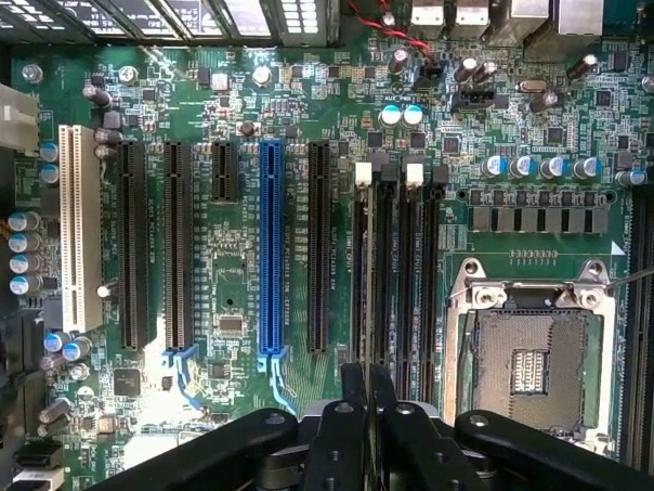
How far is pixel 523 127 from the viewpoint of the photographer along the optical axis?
18.6 cm

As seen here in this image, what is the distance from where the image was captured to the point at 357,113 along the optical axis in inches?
7.35

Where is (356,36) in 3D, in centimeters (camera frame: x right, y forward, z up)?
(1.3, 18.5, 9.1)

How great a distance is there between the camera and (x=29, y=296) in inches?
7.53

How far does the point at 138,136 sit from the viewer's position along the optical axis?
18.9 centimetres

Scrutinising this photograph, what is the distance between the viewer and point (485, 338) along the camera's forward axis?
0.189 m

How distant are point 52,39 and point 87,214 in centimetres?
7.6

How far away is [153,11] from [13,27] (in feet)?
0.199

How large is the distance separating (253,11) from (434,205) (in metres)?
0.106

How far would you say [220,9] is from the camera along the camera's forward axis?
158 mm

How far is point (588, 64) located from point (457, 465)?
169mm

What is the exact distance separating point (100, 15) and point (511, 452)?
20.1cm

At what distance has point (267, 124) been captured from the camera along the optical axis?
7.38 inches

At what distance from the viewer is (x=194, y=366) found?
0.637ft

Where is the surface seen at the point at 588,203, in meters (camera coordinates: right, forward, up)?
(0.116, 0.186, 0.019)

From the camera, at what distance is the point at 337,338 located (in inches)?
7.56

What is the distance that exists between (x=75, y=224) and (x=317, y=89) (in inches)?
4.65

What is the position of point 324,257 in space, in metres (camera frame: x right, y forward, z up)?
(-0.001, 0.185, -0.005)
